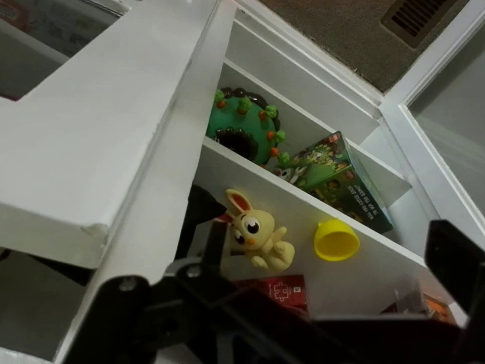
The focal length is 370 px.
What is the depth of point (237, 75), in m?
0.689
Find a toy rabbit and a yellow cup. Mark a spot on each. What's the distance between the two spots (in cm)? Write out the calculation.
Toy rabbit: at (260, 235), depth ≈ 47.2 cm
Yellow cup: at (337, 240), depth ≈ 50.2 cm
Gap in the image plane ≈ 10.5 cm
Depth gap = 50.2 - 47.2 = 3.0 cm
Distance = √(gap in the image plane² + depth gap²) = √(10.5² + 3.0²) = 10.9 cm
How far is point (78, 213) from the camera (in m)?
0.140
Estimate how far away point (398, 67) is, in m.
1.110
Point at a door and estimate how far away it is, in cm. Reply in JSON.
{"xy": [60, 131], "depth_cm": 17.0}
